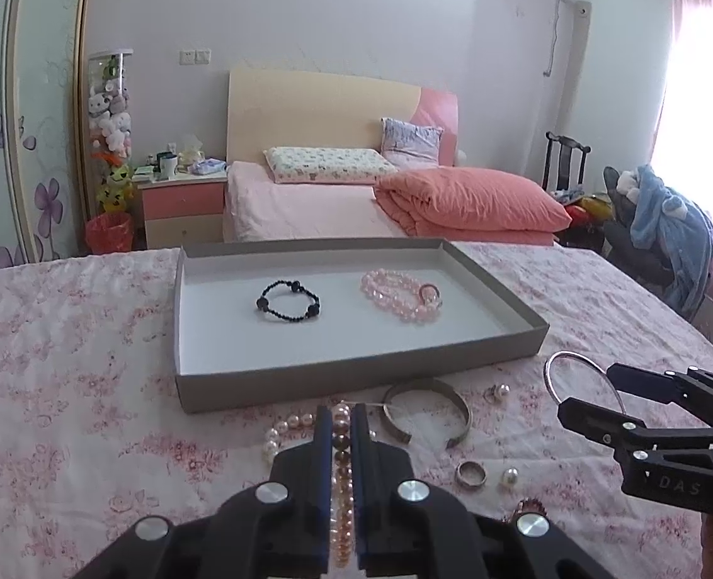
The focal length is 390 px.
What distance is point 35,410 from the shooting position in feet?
0.652

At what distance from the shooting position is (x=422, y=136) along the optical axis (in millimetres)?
2231

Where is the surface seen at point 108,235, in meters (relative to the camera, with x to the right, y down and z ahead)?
(-1.198, -0.287, 1.590)

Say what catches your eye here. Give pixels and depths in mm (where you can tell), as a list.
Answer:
- bangle [572, 354]
- silver cuff [427, 410]: 270 mm
- ring [470, 474]
- pink pearl bracelet [341, 498]
- pink crystal bracelet [399, 296]
- grey tray [342, 381]: 266 mm

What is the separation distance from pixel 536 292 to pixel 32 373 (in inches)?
21.94

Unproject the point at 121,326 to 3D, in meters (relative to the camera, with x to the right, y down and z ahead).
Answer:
(-0.210, 0.029, 0.301)

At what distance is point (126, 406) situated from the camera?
0.226 metres

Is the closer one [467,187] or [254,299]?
[254,299]

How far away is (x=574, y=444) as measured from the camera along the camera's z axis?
0.250m

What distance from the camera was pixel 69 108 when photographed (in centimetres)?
143.8

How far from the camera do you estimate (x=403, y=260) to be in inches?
18.56

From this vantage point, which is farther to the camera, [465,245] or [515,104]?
[515,104]

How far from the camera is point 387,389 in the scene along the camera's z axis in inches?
11.15

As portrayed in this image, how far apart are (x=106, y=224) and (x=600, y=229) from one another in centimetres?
283.2

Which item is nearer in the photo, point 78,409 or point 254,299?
point 78,409

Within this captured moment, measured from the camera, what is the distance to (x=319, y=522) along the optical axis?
6.4cm

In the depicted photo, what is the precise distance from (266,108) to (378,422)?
2.093 m

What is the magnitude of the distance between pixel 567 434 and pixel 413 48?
98.10 inches
